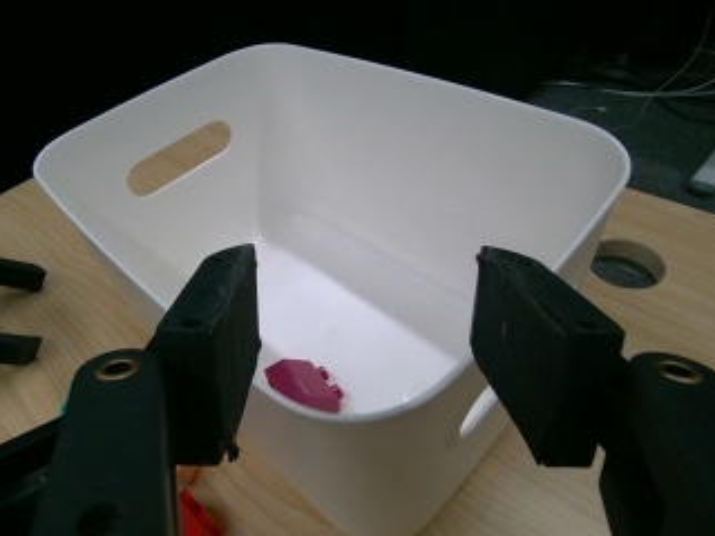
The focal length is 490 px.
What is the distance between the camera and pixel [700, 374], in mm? 70 millimeters.
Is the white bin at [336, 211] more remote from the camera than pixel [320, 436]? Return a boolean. True
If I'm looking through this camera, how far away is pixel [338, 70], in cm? 30.1 centimeters.
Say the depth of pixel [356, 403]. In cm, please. 29.0 centimeters.
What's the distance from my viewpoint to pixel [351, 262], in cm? 37.2 centimeters.
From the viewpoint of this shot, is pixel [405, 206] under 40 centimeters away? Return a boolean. True
